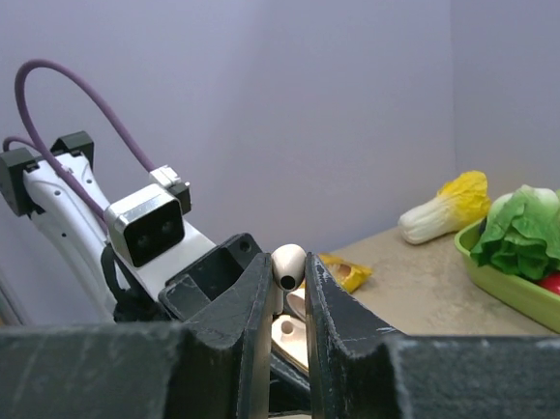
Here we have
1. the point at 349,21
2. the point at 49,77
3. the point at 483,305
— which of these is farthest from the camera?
the point at 349,21

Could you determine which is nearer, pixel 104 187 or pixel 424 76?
pixel 104 187

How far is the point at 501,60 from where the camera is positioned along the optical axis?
0.750 m

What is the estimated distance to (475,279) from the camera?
2.059ft

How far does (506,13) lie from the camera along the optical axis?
70.9 cm

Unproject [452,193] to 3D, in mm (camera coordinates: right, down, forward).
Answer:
(368, -34, 798)

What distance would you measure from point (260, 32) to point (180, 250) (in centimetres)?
59.1

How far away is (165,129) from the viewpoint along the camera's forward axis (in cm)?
72.2

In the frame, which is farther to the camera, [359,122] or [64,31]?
[359,122]

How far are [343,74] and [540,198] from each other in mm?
450

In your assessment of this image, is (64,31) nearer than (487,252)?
No

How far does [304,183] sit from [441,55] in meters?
0.437

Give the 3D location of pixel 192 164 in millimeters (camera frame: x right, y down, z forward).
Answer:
(-171, -88, 755)

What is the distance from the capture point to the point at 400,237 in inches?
33.81

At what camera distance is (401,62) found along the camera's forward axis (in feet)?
2.744

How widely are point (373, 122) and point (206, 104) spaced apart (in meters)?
0.372

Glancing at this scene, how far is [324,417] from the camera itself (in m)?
0.068

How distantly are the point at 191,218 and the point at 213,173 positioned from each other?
10.4 centimetres

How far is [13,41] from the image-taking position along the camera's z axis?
0.617 metres

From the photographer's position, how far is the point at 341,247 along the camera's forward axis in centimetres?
91.2

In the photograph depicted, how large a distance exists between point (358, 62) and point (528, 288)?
0.546 meters

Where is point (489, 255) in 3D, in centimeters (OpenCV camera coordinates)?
(30.1, 6.6, 53.1)

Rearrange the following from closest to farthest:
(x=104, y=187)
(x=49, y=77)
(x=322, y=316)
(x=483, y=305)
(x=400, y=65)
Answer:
(x=322, y=316) → (x=483, y=305) → (x=49, y=77) → (x=104, y=187) → (x=400, y=65)
